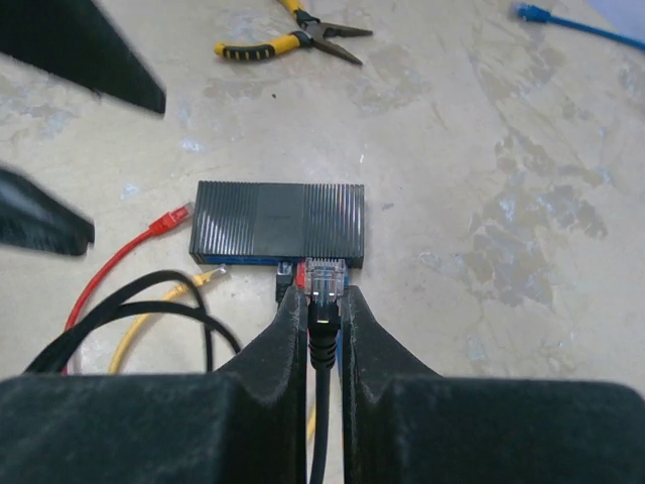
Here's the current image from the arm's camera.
quick q: the spot at (89, 73) under 9 centimeters from the cam? Reply YES or NO. -> NO
Find the switch. Give the pixel, then the depth in cm. Not visible? Then just say 'none'. -> (279, 219), 35.9 centimeters
How far does the camera sit from the spot at (102, 110)? Tell me briefly. -> 43.0 centimeters, roughly.
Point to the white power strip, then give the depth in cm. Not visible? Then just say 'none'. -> none
